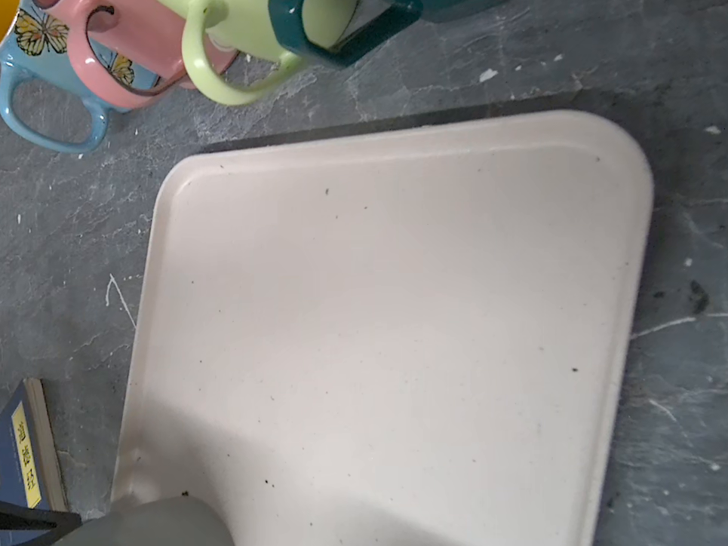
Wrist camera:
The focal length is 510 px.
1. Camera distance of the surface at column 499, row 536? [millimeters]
I'd say 222 millimeters.
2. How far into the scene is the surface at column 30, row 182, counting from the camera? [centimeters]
Looks like 47.3 centimeters.
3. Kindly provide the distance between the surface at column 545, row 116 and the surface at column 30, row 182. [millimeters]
That's roughly 481 millimeters.
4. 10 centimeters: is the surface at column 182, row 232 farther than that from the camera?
yep
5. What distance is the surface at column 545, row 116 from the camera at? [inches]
Its depth is about 9.2 inches.
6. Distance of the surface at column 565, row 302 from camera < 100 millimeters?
nope
